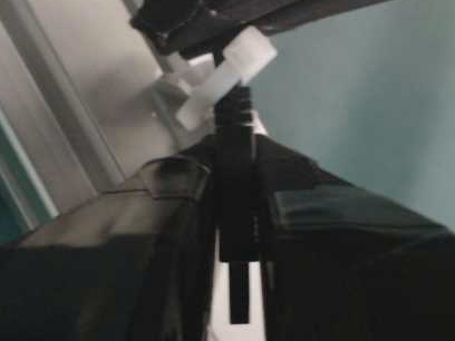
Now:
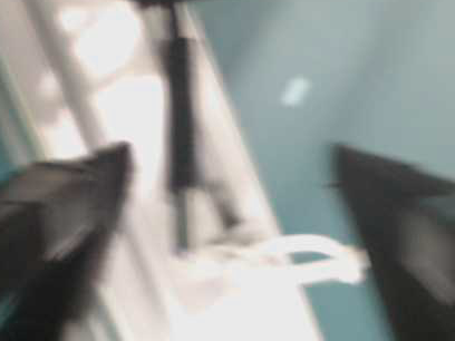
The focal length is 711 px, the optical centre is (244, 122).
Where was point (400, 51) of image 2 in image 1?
out of view
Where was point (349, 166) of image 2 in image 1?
moved
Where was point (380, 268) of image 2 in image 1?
on the gripper
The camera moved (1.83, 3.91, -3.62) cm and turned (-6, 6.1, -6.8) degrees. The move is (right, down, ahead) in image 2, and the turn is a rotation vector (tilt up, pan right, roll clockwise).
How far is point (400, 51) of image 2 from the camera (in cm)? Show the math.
Match in image 1: out of view, so can't triangulate
Depth ~ 31.8 cm
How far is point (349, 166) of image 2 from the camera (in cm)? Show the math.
Match in image 1: it moved, so can't triangulate
Depth ~ 15.5 cm
